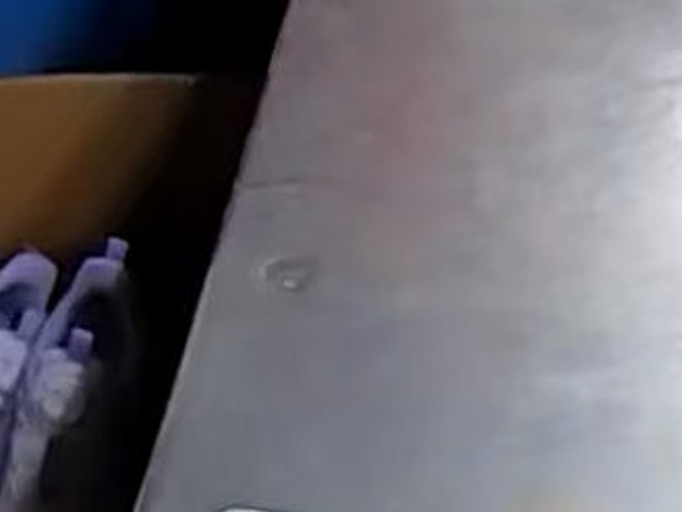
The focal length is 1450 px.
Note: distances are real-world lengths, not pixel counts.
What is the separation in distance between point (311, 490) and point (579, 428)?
0.312 ft

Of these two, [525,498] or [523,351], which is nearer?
[525,498]

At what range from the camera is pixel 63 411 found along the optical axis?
0.826m

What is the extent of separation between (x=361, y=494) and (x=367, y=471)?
10 mm

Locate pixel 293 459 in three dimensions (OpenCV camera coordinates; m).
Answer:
(-0.016, 0.070, 0.495)

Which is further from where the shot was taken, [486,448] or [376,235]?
[376,235]

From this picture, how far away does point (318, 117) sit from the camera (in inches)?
24.13

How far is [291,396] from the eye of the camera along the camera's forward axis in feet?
1.706

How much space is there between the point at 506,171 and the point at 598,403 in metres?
0.120

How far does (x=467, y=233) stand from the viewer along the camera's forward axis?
57.4cm

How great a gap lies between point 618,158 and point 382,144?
9.4 centimetres

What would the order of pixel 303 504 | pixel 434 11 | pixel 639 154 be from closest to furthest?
pixel 303 504 < pixel 639 154 < pixel 434 11

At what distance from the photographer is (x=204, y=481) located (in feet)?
1.601

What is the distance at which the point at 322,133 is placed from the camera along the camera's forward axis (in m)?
0.606

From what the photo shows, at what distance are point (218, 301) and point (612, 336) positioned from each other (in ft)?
0.478

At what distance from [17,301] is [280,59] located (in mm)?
361

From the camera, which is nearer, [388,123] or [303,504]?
[303,504]

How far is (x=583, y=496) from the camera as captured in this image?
481 mm

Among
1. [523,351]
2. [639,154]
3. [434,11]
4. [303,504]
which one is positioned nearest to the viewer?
[303,504]

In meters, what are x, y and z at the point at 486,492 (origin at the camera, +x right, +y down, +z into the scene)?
(0.048, 0.079, 0.484)

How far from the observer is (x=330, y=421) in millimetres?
510

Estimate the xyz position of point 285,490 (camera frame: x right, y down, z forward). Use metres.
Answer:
(-0.019, 0.079, 0.484)

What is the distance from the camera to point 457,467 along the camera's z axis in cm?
49.2
